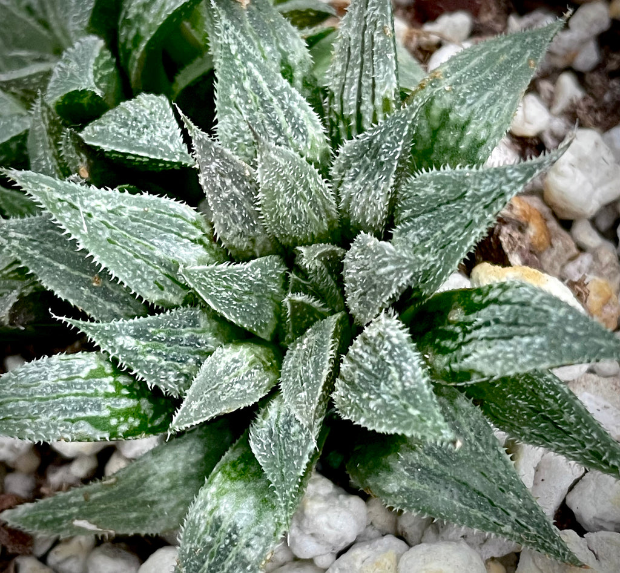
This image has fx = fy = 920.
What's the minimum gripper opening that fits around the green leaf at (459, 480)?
Something like 1.0 centimeters.
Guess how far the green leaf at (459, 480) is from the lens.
About 8.7 centimeters from the camera.
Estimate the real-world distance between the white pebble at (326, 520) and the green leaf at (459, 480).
It comes to 1.7 centimeters.
